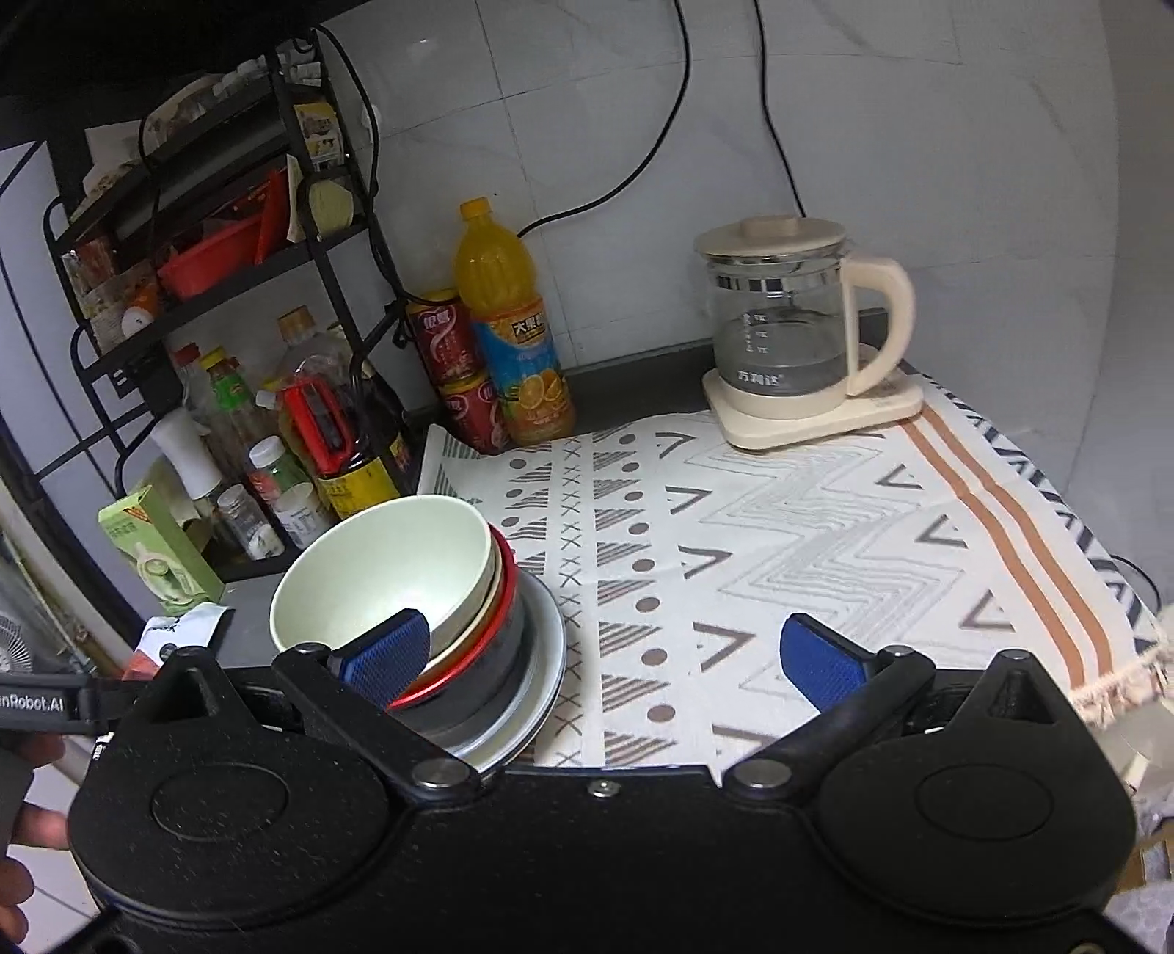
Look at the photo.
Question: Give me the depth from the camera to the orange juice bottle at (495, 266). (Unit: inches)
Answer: Around 19.8 inches.

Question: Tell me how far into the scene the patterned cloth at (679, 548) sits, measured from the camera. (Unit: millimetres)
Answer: I'd estimate 445 millimetres.

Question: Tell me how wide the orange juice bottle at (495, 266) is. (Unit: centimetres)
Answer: Something like 7.4 centimetres.

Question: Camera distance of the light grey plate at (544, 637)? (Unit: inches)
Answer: The light grey plate at (544, 637) sits about 13.5 inches away.

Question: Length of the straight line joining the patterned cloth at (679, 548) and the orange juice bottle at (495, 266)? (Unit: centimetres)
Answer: 32.1 centimetres

